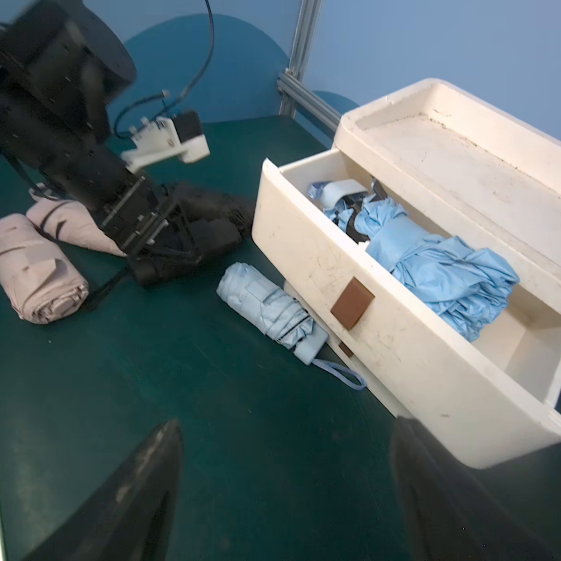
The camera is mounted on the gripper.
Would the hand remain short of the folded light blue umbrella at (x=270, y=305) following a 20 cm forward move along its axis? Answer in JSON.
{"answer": true}
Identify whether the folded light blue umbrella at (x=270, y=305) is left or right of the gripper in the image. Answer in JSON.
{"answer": "left"}
